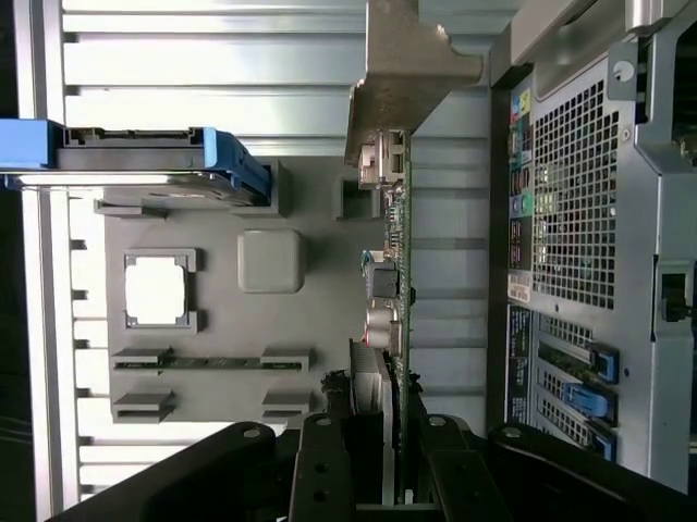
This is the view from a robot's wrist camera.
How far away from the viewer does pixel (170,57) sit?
Approx. 33.0 cm

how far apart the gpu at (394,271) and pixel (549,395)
Approx. 22.9 cm

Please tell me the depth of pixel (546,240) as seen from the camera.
Approx. 26.4 cm

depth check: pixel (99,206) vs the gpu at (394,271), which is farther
Pixel (99,206)

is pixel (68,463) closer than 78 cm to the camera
Yep

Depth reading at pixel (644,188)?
Approx. 17.7 cm

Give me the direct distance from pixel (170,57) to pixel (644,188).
Approx. 33.0 cm

